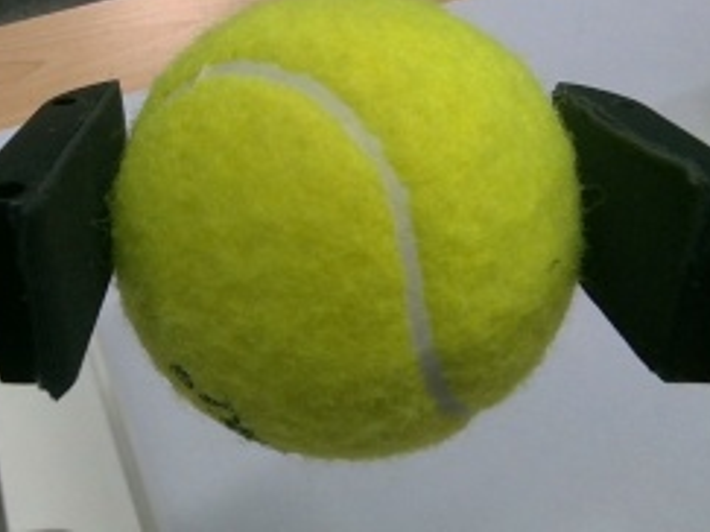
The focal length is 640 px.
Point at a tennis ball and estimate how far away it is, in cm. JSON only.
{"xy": [349, 188], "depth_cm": 7.5}
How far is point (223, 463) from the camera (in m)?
0.237
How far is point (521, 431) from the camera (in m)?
0.248
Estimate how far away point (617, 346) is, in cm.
26.9
